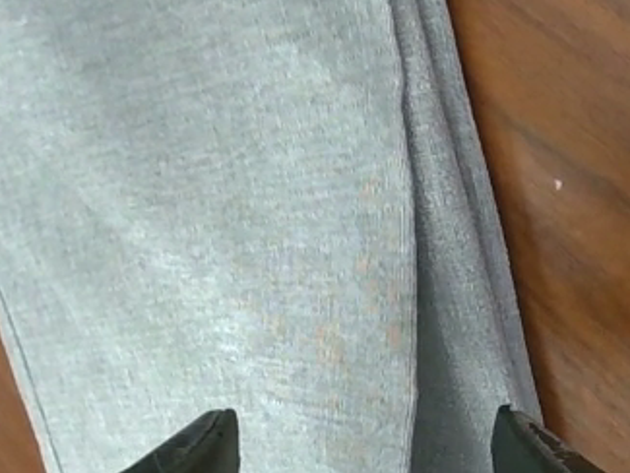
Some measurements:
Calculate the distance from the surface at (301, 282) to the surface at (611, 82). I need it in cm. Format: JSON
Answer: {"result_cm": 10.0}
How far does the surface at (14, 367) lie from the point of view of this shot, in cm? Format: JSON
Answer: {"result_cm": 34.3}
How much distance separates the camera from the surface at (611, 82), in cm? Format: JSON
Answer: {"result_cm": 16.2}
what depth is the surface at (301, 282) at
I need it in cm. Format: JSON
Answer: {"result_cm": 22.0}
